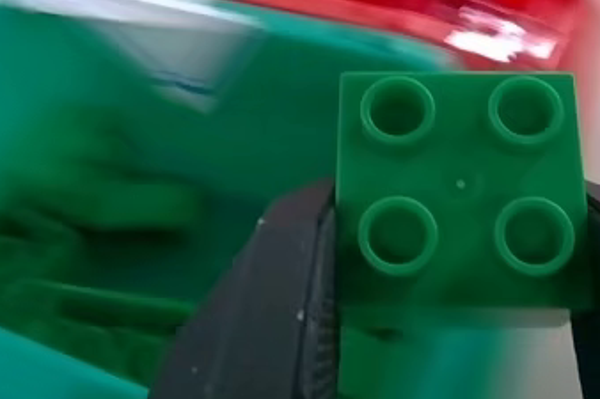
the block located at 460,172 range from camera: 3.7 inches.
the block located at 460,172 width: 1.3 inches.
